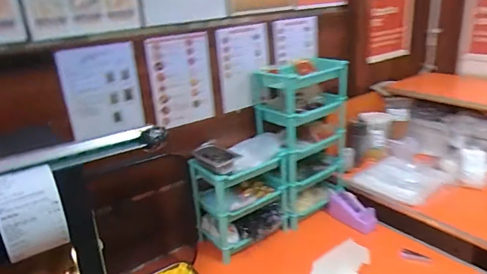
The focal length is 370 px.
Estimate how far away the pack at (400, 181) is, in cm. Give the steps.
Edges: (348, 180), (453, 179)
Real span ≈ 42.2 cm
Apparent span = √((453 - 348)² + (180 - 179)²) = 105 px
Depth = focal length × real span / apparent span = 370 × 42.2 / 105 = 148.7 cm
